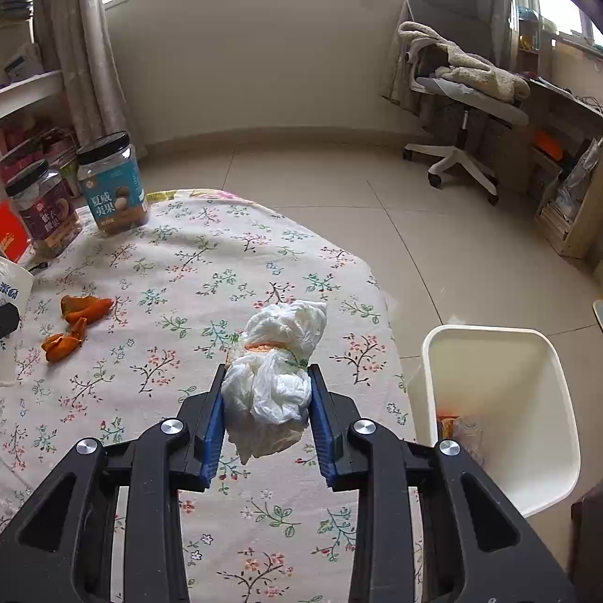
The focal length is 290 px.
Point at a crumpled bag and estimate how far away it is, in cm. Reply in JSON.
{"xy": [274, 370], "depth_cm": 9.8}
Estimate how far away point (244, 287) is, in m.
0.333
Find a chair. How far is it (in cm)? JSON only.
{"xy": [469, 103], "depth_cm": 69.9}
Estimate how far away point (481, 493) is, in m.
0.045
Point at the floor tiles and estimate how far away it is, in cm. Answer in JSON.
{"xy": [317, 186], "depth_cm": 105.8}
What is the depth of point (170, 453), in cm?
6.7
